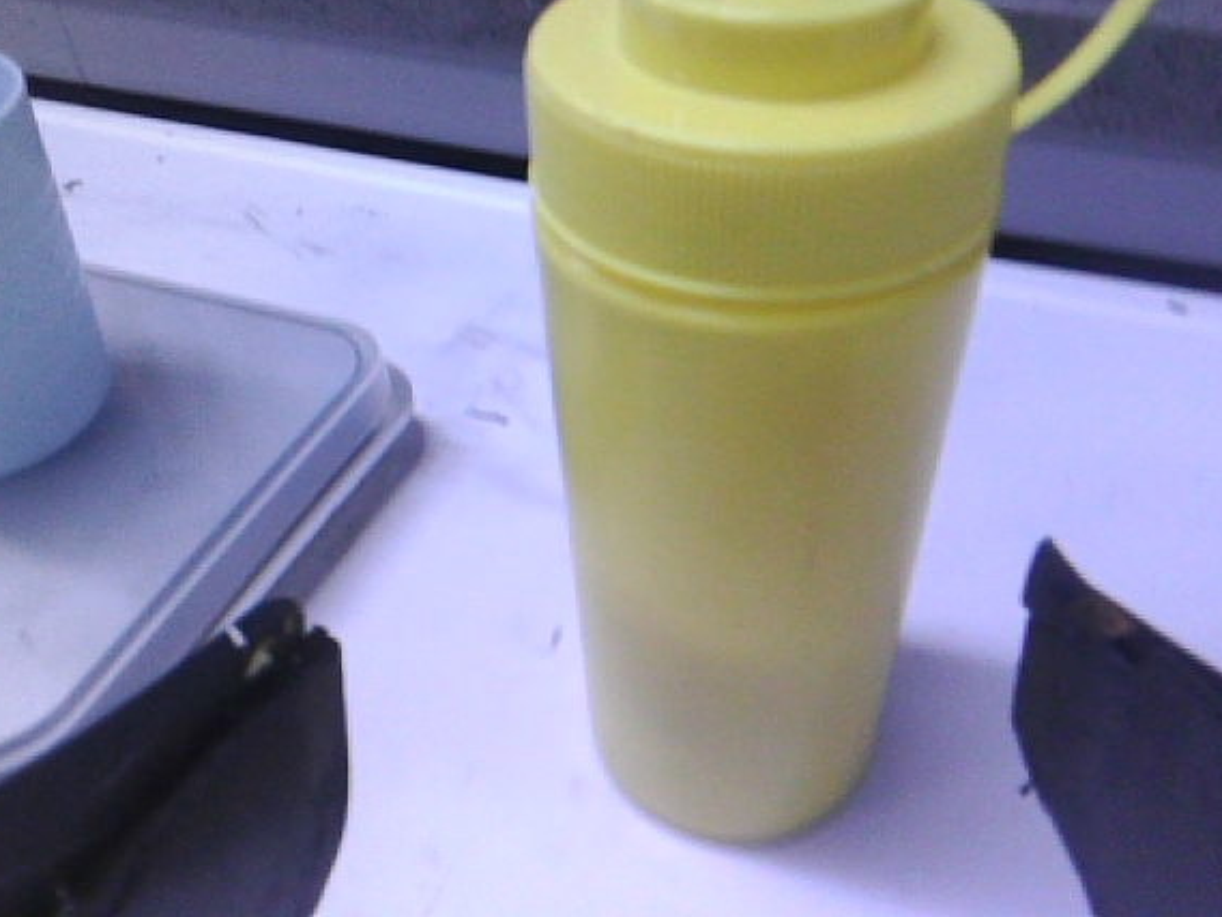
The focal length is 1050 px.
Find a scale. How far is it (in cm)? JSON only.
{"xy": [254, 428], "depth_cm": 26.6}
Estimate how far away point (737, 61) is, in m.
0.117
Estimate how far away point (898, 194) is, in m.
0.118
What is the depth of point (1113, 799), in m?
0.094
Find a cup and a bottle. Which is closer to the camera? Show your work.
Cup: pixel (39, 359), depth ≈ 24.0 cm
Bottle: pixel (774, 110), depth ≈ 11.8 cm
Comparison: 11.8 < 24.0
Closer to the camera: bottle
